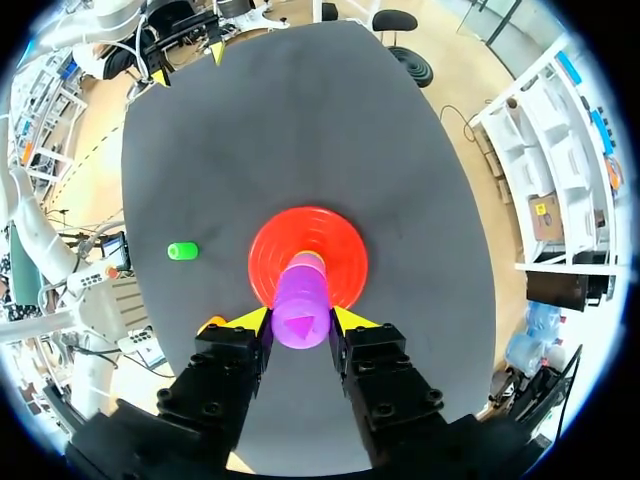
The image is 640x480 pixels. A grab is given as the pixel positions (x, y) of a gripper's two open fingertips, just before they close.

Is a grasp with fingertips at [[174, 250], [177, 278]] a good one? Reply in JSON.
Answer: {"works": false, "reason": "slips"}

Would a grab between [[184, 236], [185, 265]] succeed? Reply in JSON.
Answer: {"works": true}

